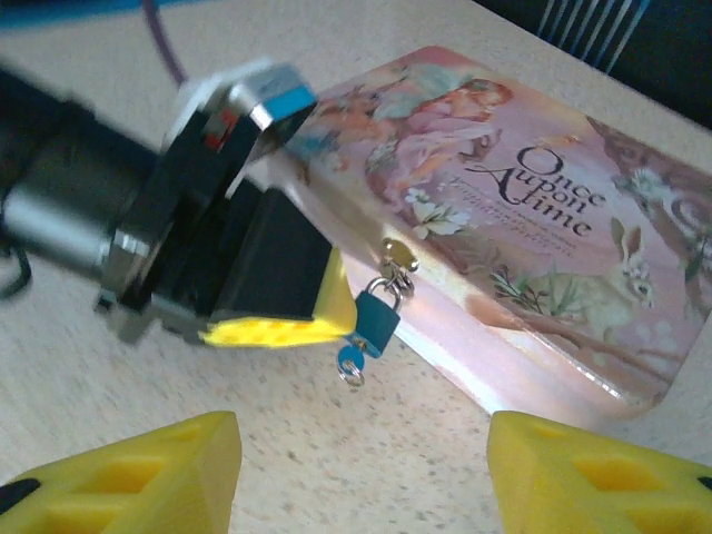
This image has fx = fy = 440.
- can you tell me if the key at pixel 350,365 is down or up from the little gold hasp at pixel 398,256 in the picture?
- down
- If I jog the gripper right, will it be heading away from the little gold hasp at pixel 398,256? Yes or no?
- no
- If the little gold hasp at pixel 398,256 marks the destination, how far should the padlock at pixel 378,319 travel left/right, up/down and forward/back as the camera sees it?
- right by 10 mm, up by 31 mm and forward by 10 mm
